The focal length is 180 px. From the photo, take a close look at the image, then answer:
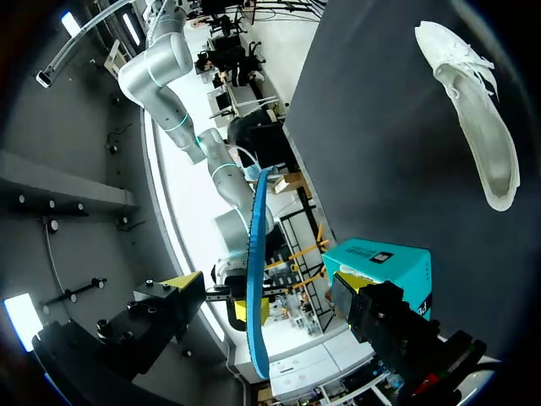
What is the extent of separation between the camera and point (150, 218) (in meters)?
2.683

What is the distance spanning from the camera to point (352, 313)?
0.246ft

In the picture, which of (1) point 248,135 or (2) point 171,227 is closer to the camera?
(1) point 248,135

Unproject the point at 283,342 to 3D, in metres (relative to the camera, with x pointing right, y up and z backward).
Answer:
(0.287, -2.621, -2.748)

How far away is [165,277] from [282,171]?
271.5 centimetres

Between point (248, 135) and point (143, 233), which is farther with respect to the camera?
point (143, 233)

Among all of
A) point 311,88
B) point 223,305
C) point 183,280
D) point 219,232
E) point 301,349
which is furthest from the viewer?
point 223,305

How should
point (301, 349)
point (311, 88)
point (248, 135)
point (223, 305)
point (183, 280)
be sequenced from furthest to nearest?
point (223, 305)
point (301, 349)
point (248, 135)
point (311, 88)
point (183, 280)

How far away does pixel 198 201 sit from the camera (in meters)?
3.122

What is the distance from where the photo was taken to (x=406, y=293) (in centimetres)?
27.3

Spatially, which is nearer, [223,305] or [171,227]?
[171,227]

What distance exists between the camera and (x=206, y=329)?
265.1 centimetres

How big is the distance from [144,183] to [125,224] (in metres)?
0.844

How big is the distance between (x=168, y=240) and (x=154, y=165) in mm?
1387

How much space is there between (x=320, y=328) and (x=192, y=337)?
8.049ft

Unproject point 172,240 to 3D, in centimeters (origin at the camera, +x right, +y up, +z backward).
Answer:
(-164.6, -57.0, -271.6)

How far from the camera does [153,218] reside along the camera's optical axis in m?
2.696

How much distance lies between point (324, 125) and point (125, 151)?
379.1 cm

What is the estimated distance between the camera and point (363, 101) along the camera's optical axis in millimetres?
352

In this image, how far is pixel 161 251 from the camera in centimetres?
267.6

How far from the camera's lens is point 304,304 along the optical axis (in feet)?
9.022

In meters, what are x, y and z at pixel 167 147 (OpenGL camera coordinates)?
(-2.079, 1.230, -3.108)

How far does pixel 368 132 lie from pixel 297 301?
3333mm
